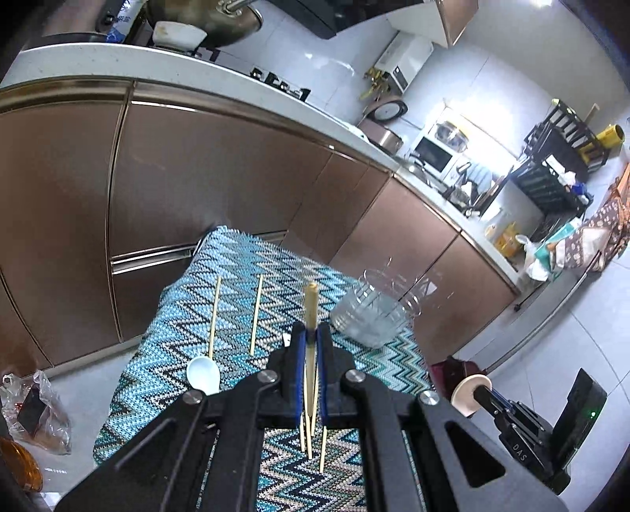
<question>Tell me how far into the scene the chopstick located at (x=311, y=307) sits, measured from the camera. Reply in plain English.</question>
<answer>Roughly 12.8cm from the viewpoint.</answer>
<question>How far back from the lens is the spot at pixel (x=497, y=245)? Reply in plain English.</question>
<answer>The depth is 123.4cm.</answer>
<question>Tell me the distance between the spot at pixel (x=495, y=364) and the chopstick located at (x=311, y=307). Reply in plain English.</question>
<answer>That's roughly 97.8cm.</answer>
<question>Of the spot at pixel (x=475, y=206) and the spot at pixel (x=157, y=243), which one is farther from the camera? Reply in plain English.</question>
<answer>The spot at pixel (x=475, y=206) is the more distant one.</answer>
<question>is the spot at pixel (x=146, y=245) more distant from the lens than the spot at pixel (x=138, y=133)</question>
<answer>yes</answer>
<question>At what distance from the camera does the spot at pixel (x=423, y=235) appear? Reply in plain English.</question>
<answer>Its depth is about 109.8cm.</answer>
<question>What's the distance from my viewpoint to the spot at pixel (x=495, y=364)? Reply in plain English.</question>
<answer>I'd estimate 68.1cm.</answer>
